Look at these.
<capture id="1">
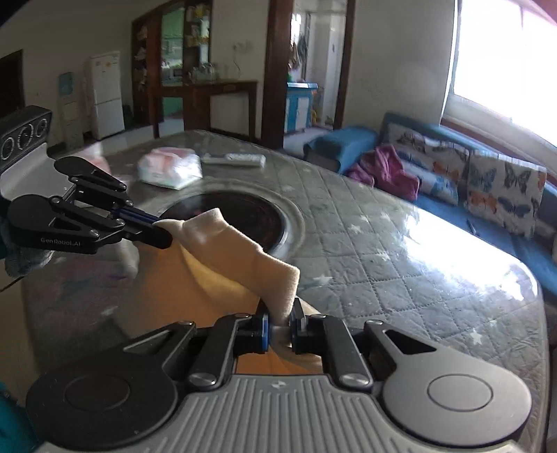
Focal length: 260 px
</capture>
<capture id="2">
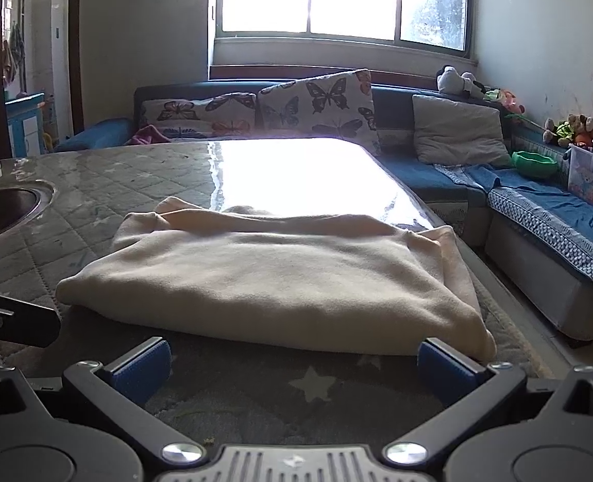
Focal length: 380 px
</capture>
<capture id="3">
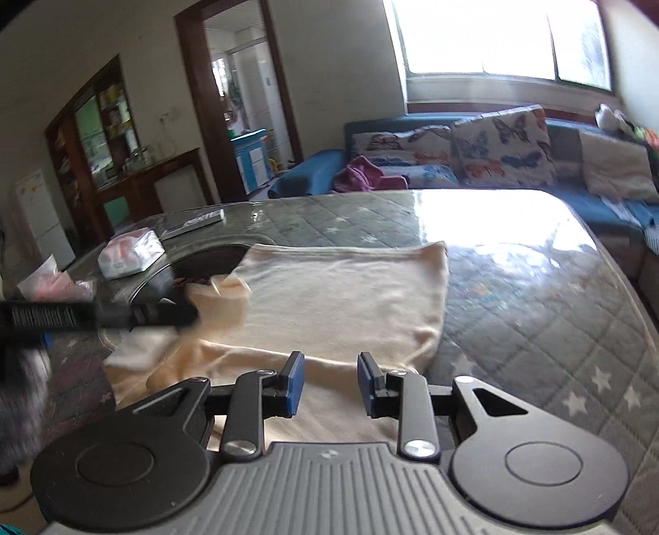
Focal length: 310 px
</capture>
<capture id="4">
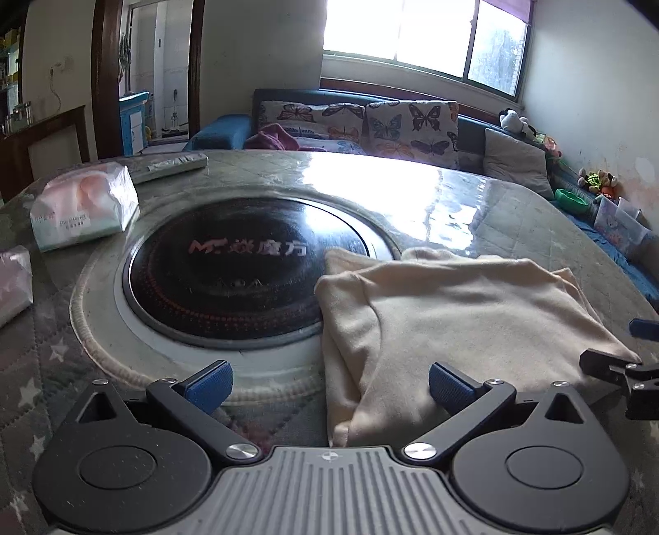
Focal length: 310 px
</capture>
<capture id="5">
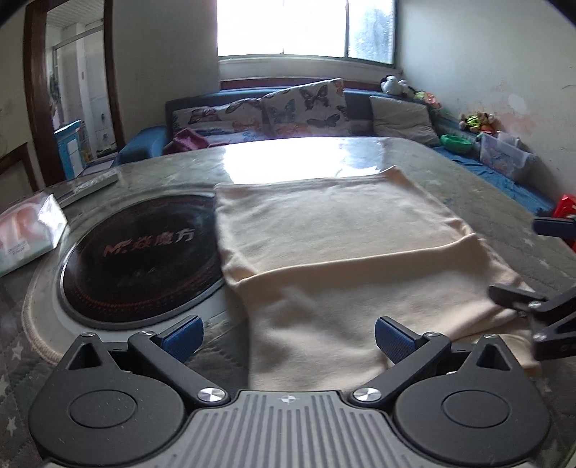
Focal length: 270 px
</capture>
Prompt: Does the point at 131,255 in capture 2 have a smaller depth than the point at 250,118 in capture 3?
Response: Yes.

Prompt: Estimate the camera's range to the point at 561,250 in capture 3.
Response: 1.0 feet.

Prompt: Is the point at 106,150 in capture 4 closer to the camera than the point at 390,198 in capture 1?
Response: No.

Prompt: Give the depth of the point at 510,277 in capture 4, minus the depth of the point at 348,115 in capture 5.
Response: -5.3 feet.

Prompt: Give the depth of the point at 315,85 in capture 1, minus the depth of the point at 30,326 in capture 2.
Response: 9.4 feet.

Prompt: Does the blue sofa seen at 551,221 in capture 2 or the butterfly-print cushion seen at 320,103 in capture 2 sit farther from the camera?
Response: The butterfly-print cushion.

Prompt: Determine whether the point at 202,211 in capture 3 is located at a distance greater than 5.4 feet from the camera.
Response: No.

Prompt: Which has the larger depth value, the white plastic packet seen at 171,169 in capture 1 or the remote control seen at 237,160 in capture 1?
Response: The remote control.

